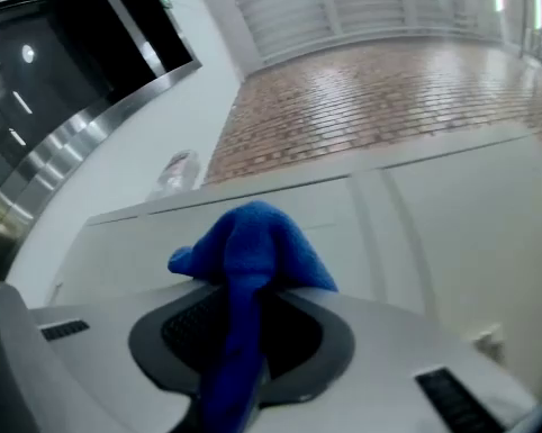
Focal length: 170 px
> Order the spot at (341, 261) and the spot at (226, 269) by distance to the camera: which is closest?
Looks like the spot at (226, 269).
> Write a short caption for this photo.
Gripper holding a cloth indoors
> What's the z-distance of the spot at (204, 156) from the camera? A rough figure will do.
Roughly 993 mm from the viewpoint.
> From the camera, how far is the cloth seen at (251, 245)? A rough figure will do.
Maybe 96 mm.
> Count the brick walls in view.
One
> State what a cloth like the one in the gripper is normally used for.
Wiping and cleaning surfaces
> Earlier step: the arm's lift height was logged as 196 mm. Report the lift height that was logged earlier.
196 mm
